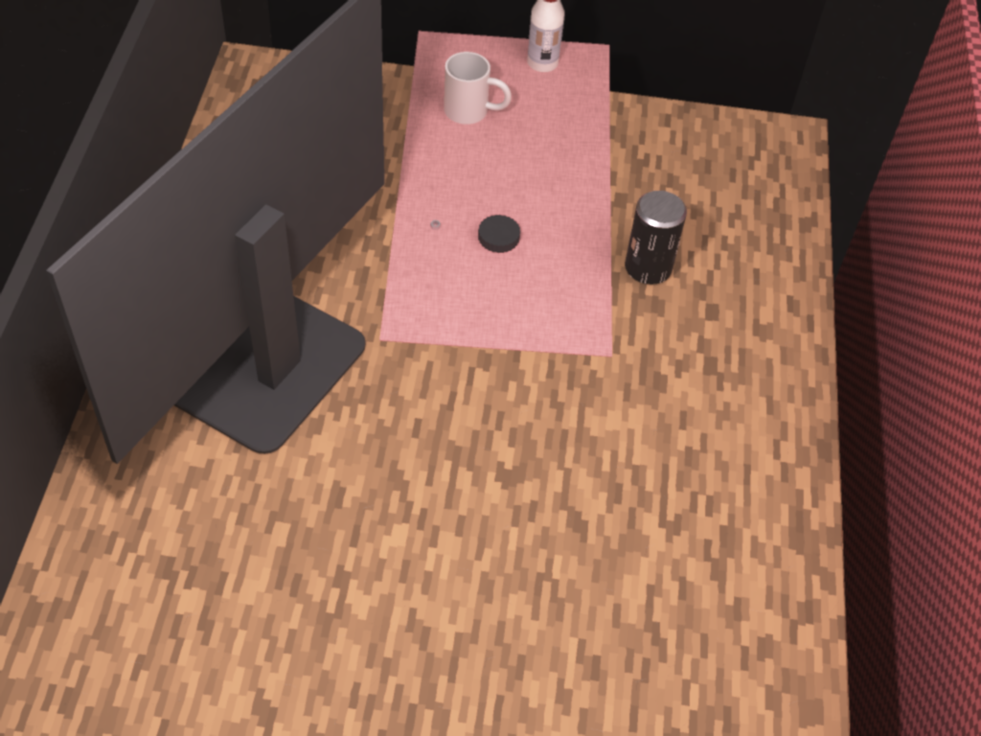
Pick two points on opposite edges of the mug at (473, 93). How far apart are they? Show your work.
Actual size: about 9.8 cm
Endpoints: (455, 55), (484, 115)
Apparent size = sqrt((484 - 455)^2 + (115 - 55)^2) = 67 px
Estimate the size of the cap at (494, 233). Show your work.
Actual size: about 5.7 cm
Endpoints: (478, 233), (519, 233)
Apparent size = 519 - 478 = 41 px
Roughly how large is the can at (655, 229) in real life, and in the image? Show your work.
Actual size: about 13.0 cm
Endpoints: (643, 283), (665, 192)
Apparent size = sqrt((665 - 643)^2 + (283 - 192)^2) = 94 px
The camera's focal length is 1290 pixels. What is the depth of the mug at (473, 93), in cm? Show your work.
Depth = focal length * actual size / apparent size = 1290 * 9.8 / 67 = 188.7 cm
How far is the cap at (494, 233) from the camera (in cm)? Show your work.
Depth = focal length * actual size / apparent size = 1290 * 5.7 / 41 = 179.3 cm
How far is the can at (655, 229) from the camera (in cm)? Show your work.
Depth = focal length * actual size / apparent size = 1290 * 13.0 / 94 = 178.4 cm
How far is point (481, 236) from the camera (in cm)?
176.5
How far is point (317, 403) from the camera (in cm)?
160.0
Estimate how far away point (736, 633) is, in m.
1.449
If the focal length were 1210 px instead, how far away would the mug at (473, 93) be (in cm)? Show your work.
Depth = focal length * actual size / apparent size = 1210 * 9.8 / 67 = 177.0 cm
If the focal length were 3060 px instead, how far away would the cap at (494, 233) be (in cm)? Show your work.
Depth = focal length * actual size / apparent size = 3060 * 5.7 / 41 = 425.4 cm
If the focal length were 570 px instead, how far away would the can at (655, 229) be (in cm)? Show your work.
Depth = focal length * actual size / apparent size = 570 * 13.0 / 94 = 78.8 cm
